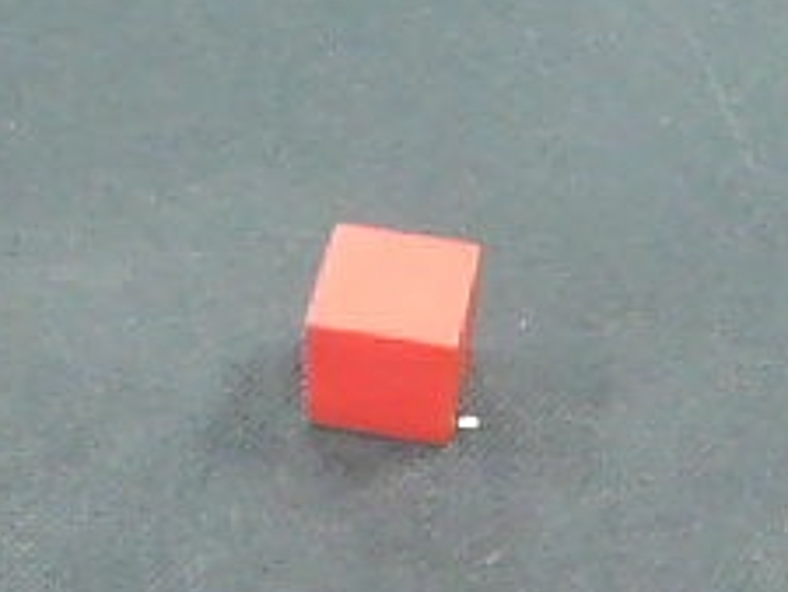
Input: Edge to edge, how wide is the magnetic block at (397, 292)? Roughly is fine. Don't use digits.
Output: four centimetres
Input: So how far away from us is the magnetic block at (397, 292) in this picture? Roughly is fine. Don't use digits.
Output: thirty-nine centimetres
